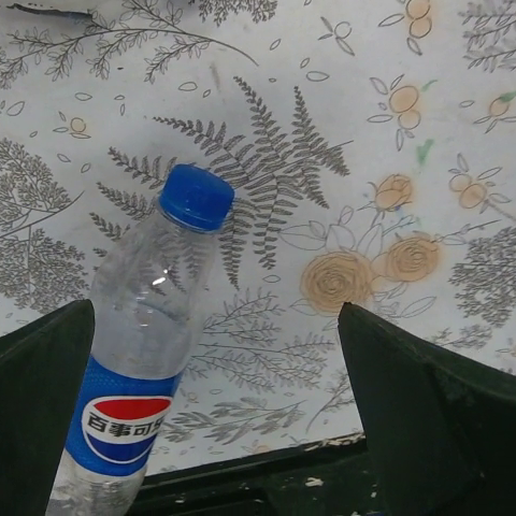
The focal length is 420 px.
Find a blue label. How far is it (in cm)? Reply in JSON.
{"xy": [119, 411], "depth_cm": 20.6}
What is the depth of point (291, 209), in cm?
21.8
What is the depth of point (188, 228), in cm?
17.7
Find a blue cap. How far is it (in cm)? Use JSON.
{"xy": [197, 198], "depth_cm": 17.3}
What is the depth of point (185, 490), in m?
0.323
